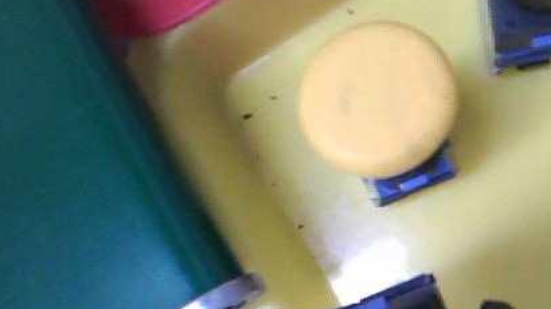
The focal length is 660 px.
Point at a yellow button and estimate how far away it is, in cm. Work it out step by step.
Position in the image: (376, 100)
Opposite edges: (322, 155), (434, 43)
Span in pixels = sqrt((434 - 322)^2 + (155 - 43)^2) = 158 px
Physical span ≈ 3.8 cm
Depth = focal length * physical span / span in pixels = 660 * 3.8 / 158 = 15.9 cm
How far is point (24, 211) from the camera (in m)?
0.172
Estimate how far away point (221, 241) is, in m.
0.175
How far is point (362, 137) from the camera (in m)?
0.155
